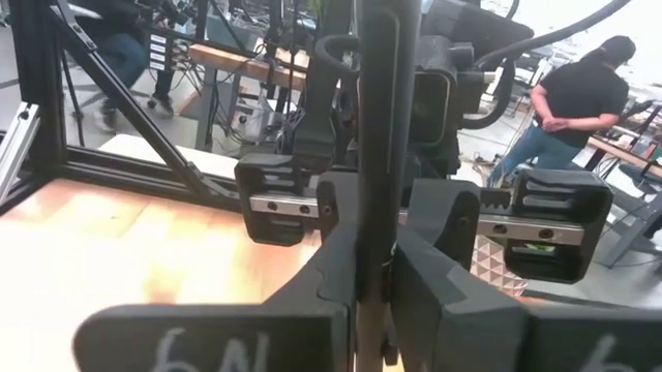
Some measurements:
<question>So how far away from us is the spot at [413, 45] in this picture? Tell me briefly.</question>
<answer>The z-distance from the camera to the spot at [413, 45] is 65 millimetres.</answer>
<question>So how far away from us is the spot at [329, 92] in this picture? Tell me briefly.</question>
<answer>The z-distance from the camera to the spot at [329, 92] is 500 millimetres.</answer>
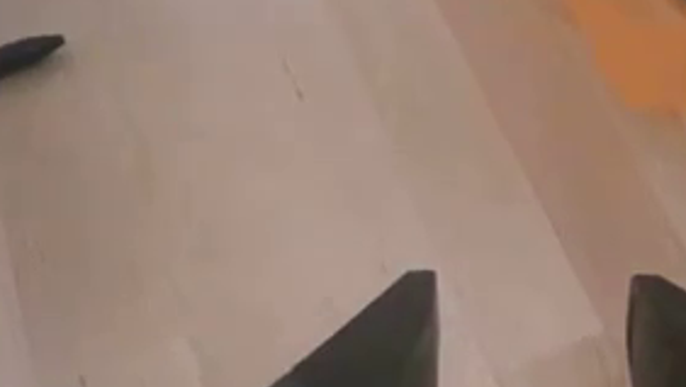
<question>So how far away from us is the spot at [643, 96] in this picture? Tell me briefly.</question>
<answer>The z-distance from the camera to the spot at [643, 96] is 330 millimetres.</answer>
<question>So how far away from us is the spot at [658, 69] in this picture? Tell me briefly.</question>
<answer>The z-distance from the camera to the spot at [658, 69] is 306 millimetres.</answer>
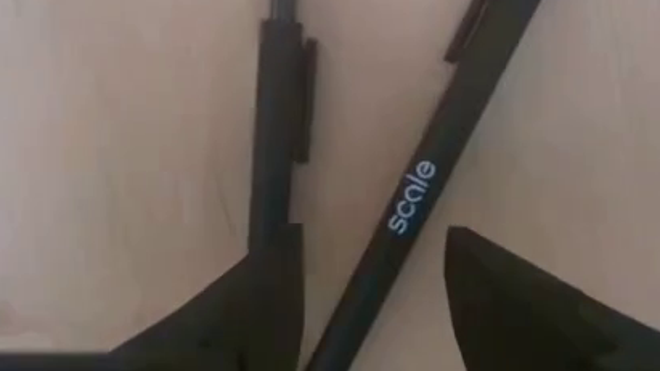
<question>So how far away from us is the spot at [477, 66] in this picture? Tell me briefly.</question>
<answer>The z-distance from the camera to the spot at [477, 66] is 121 millimetres.</answer>
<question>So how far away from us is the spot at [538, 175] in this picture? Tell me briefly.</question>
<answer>The z-distance from the camera to the spot at [538, 175] is 129 millimetres.</answer>
